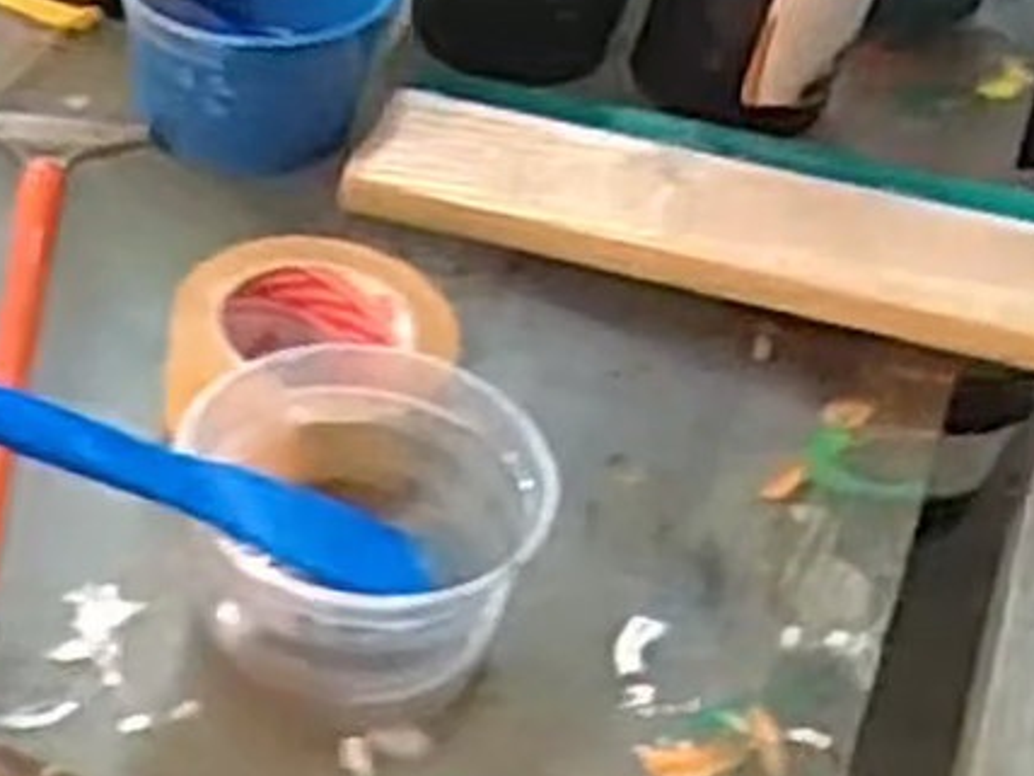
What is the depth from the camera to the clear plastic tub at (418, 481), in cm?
69.1
